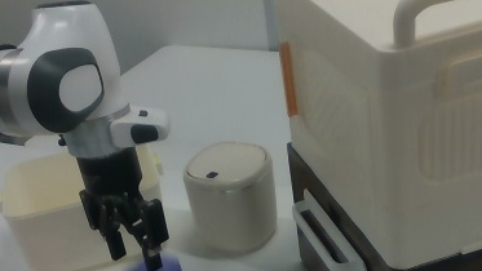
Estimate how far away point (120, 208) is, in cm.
100.2
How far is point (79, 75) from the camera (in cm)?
85.6
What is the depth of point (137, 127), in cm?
94.6
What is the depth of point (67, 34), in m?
0.871
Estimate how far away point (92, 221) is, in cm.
107.0
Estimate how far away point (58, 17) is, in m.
0.873
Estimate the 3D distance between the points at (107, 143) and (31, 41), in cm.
15.1
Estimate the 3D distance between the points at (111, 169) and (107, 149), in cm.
3.0
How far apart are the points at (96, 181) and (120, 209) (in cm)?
5.2
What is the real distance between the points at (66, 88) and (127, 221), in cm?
21.8
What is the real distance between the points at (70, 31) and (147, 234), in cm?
26.4
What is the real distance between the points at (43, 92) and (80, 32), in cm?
10.1
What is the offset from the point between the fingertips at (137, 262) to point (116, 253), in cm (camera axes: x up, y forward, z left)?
1.2, 1.8, 3.1
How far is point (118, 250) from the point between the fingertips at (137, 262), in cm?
3.8
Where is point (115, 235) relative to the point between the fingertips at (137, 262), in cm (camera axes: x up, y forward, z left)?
3.7, 1.1, 3.2
